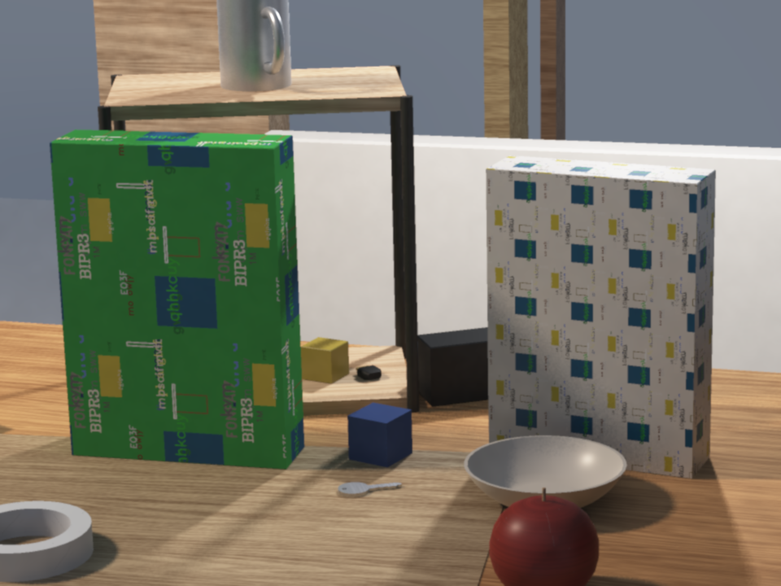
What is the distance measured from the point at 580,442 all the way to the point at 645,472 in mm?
66

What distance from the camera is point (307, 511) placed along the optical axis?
66.83 inches

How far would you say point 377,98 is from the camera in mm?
1856

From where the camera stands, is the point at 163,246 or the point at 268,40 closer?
the point at 163,246

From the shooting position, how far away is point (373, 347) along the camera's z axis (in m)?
2.093

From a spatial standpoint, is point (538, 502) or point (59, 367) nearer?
point (538, 502)

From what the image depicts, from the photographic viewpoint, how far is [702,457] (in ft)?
5.829

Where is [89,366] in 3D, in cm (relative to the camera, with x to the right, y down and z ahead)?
(-26.9, 6.6, 181.2)

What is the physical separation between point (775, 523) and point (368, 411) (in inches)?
14.96

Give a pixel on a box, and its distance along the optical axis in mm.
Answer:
(180, 295), 1772 mm

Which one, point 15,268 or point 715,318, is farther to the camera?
point 15,268

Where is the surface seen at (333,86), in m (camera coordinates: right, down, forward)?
(-0.054, -0.195, 1.915)

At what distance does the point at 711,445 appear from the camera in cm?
183.0

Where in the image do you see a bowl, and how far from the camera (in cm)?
[545,469], 175.1 cm

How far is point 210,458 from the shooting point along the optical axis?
180.8 cm

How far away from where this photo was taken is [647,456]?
5.782 feet

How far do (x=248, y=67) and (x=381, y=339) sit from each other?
1243 mm

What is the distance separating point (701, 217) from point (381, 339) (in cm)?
143.1

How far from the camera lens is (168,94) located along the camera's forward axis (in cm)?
189.3
